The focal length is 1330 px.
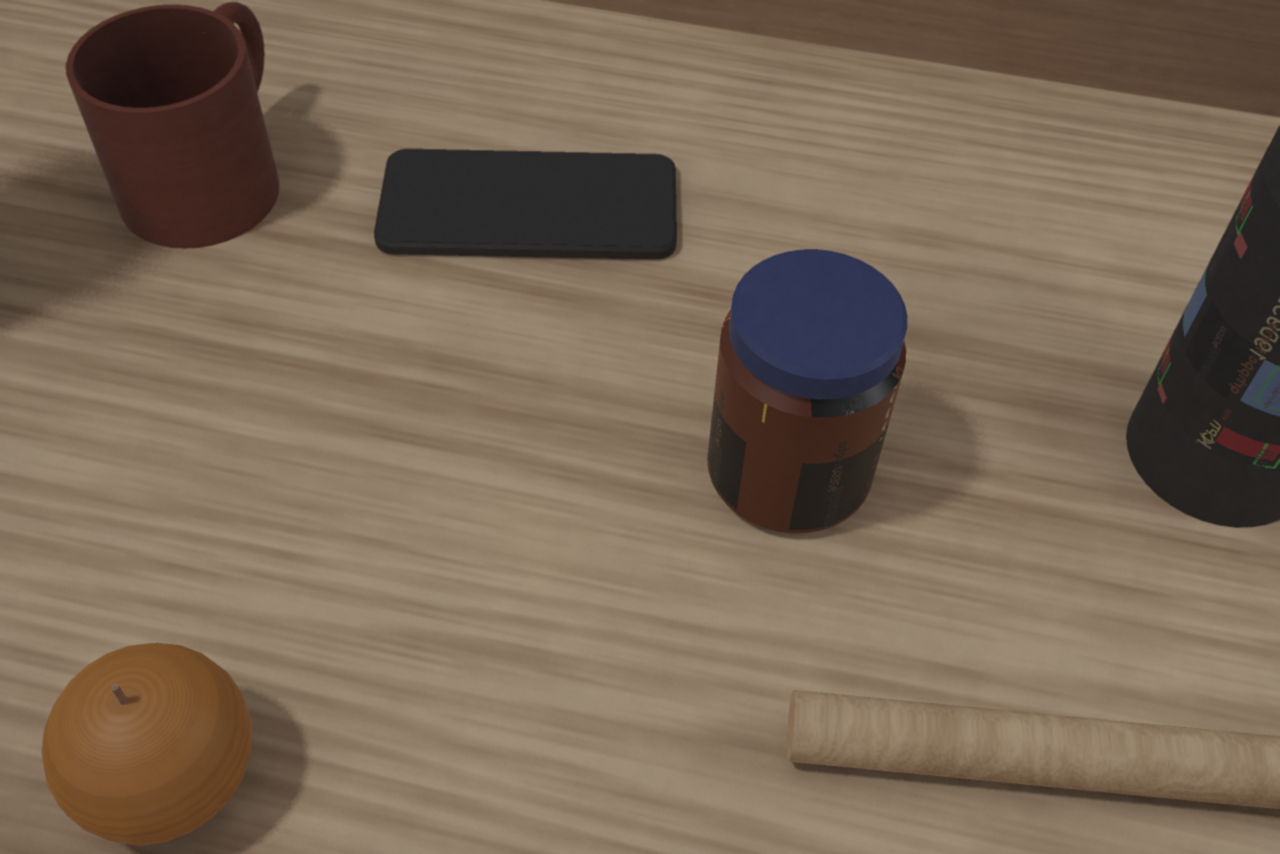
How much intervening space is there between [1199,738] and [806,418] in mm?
175

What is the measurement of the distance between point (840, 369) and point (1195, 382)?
152 millimetres

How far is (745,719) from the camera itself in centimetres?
48.8

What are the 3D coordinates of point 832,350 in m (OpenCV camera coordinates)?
(0.067, -0.027, 0.466)

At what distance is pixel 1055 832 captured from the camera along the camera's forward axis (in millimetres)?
465

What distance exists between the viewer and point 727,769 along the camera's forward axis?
0.48m

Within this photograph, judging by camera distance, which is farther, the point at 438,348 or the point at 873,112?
the point at 873,112

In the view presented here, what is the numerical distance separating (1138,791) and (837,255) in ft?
0.71

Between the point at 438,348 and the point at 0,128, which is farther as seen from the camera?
the point at 0,128

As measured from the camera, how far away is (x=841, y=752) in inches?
18.16

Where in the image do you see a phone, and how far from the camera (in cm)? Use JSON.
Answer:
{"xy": [527, 204], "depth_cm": 64.2}

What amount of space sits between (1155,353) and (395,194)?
36.4 centimetres

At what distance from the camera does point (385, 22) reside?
0.74m

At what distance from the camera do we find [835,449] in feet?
1.60

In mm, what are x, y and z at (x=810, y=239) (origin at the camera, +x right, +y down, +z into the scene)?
(83, -91, 643)

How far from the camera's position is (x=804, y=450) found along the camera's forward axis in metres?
0.49

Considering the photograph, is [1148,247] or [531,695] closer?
[531,695]

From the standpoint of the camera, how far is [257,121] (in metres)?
0.61

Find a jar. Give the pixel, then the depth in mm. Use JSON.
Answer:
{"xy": [805, 389], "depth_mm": 465}
